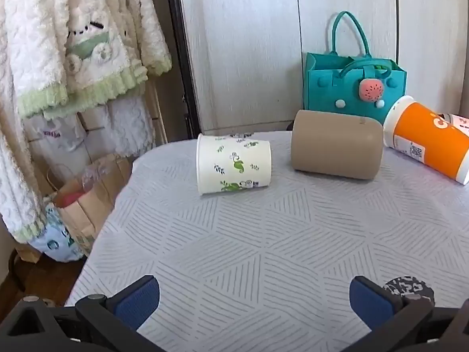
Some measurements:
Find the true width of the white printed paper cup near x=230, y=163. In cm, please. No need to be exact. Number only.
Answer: 8
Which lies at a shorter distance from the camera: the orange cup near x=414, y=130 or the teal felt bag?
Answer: orange cup
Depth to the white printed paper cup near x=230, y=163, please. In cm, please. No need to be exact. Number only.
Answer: 32
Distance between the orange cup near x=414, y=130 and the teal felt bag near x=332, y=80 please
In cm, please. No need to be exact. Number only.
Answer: 44
